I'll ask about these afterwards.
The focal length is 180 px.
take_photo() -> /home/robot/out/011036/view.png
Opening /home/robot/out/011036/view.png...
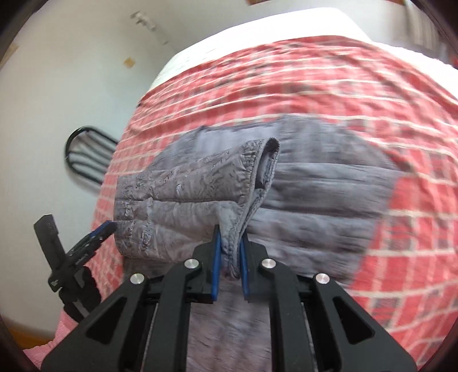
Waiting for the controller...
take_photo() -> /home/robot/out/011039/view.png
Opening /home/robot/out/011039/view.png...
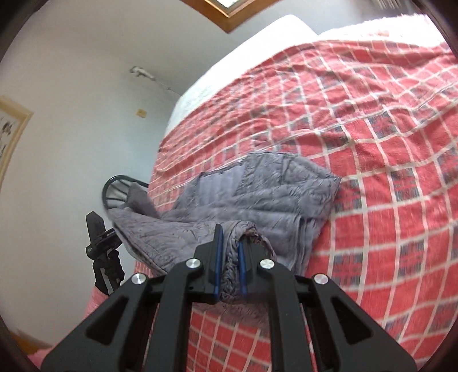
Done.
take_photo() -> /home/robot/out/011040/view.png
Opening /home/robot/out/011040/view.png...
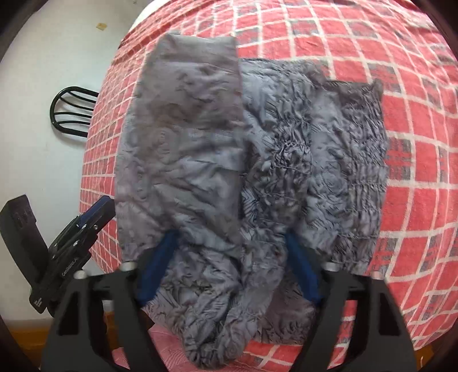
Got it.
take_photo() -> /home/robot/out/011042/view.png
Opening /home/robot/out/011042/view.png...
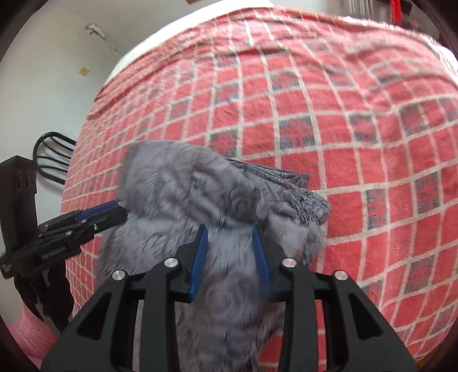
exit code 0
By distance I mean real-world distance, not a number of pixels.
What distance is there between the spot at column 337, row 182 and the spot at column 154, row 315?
185 mm
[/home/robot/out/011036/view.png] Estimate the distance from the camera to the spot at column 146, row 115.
586 mm
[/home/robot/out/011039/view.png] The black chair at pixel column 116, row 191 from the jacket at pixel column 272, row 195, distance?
1338 mm
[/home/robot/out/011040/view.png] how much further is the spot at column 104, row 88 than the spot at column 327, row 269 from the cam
431 mm
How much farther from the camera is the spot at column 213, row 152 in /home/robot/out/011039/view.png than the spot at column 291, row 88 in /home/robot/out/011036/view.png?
221 mm
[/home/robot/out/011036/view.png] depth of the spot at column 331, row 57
258 mm
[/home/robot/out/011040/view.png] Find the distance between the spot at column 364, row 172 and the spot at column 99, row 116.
736 mm
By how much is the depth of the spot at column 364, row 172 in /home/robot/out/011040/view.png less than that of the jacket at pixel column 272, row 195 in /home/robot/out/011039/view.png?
163 mm
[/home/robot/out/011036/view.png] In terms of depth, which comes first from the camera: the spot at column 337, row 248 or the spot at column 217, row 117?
the spot at column 337, row 248
